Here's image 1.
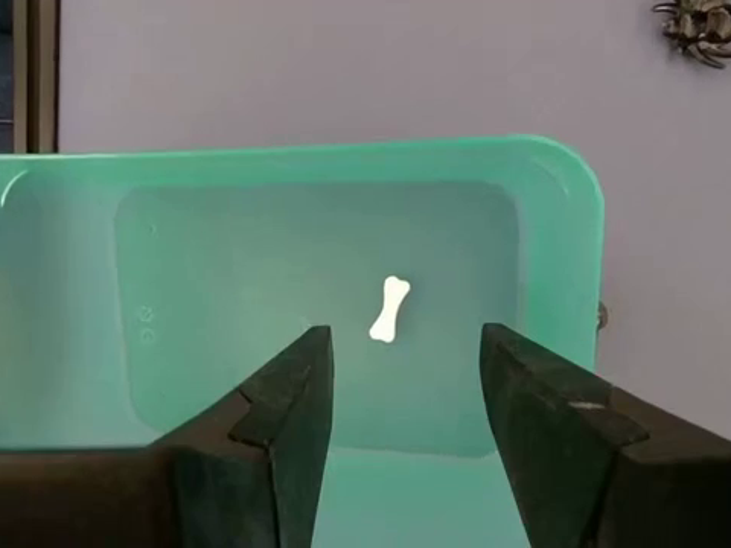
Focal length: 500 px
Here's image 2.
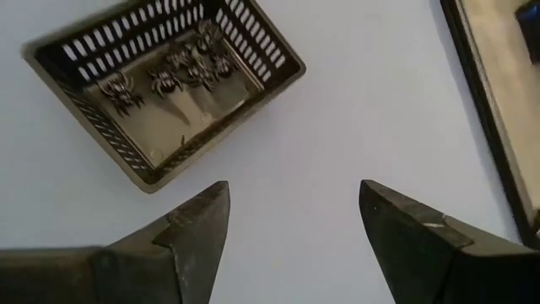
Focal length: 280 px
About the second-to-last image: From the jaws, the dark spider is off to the right as seen in the photo.
